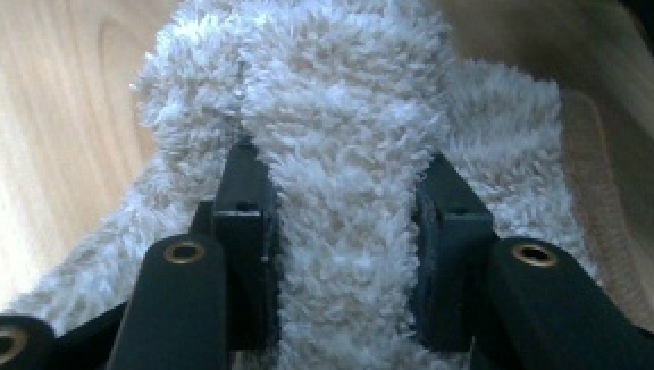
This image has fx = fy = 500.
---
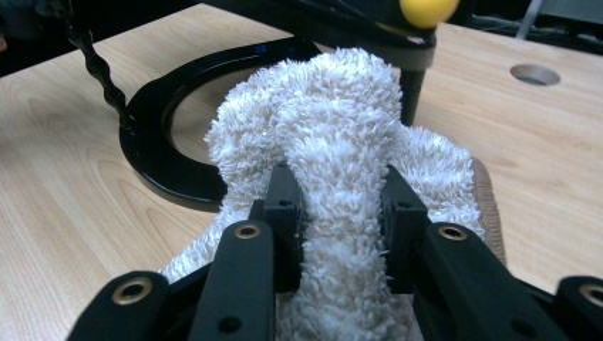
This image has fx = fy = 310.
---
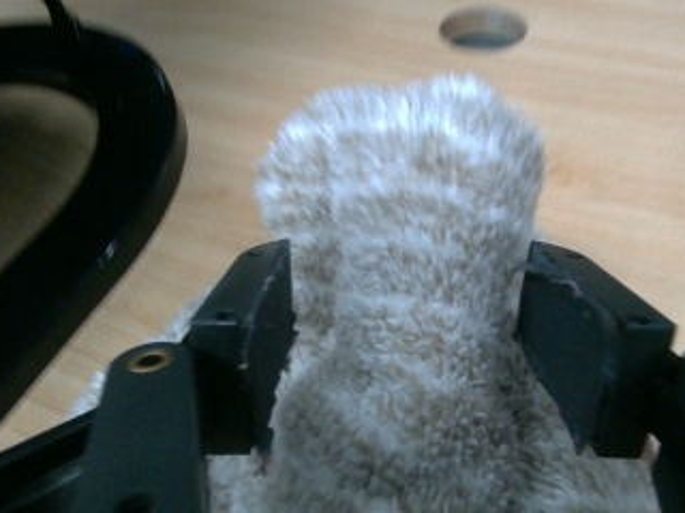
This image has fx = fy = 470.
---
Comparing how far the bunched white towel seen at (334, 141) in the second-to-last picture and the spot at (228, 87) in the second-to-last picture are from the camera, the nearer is the bunched white towel seen at (334, 141) in the second-to-last picture.
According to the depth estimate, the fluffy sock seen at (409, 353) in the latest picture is 98 millimetres from the camera.
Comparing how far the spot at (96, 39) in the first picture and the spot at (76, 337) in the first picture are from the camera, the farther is the spot at (96, 39) in the first picture.
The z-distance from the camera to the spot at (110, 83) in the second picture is 276 millimetres.
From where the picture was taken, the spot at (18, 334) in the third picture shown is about 165 millimetres away.
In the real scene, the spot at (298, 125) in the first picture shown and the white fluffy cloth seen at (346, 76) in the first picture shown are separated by 13 millimetres, point to point.
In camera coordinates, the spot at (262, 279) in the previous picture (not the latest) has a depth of 58 millimetres.
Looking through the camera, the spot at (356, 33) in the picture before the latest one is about 182 millimetres away.
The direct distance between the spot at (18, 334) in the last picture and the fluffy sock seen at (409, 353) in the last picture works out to 143 millimetres.
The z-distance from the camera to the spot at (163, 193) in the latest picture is 205 millimetres.
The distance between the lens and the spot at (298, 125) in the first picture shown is 90 millimetres.
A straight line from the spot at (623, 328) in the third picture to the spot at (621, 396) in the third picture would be 10 millimetres long.
